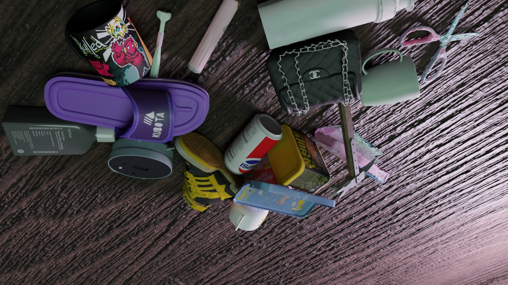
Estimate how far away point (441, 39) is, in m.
0.70
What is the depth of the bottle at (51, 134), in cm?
66.4
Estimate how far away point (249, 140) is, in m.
0.73
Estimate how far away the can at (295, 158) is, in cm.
78.8
